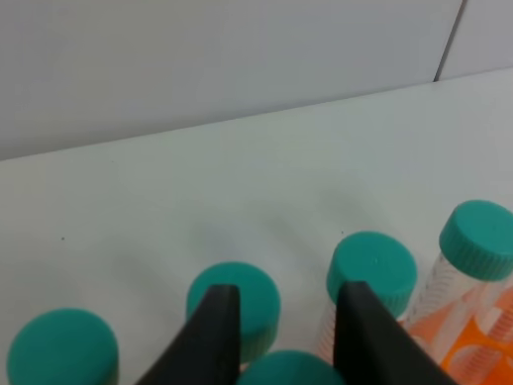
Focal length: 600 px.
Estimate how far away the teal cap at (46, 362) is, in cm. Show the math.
Actual size: about 2.1 cm
Endpoints: (7, 362), (117, 362)
Apparent size = 117 - 7 = 110 px
Distance from the camera = focal length * actual size / apparent size = 600 * 2.1 / 110 = 11.5 cm
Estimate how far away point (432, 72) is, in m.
0.490
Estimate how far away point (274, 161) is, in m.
0.396
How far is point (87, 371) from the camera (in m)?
0.119
